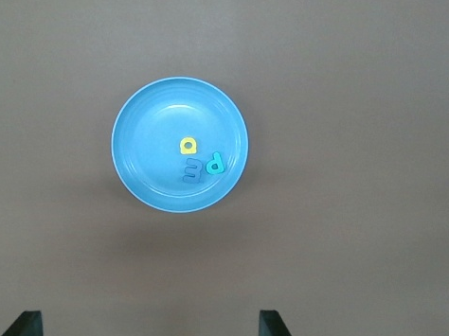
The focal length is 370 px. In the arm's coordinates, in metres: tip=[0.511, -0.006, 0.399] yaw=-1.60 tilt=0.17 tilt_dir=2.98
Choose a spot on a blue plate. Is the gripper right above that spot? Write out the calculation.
Blue plate: at (179, 137)
Spot straight below the gripper: (174, 152)
Offset right in the picture ≈ 0.008 m
Offset up in the picture ≈ 0.022 m
Picture right, in the arm's axes = (cos(yaw), sin(yaw)) = (cos(-1.60), sin(-1.60)) = (-0.029, -1.000)
Picture up, in the arm's axes = (-sin(yaw), cos(yaw)) = (1.000, -0.029)
Move = offset right × picture right + offset up × picture up = 0.008 × (-0.029, -1.000) + 0.022 × (1.000, -0.029) = (0.022, -0.009) m
Target = tip + move = (0.511, -0.006) + (0.022, -0.009) = (0.533, -0.015) m
Length of the move = √(0.022² + (-0.009)²) = 0.024 m
Lined up (within 0.02 m)? 0.024 ≥ 0.02, so no
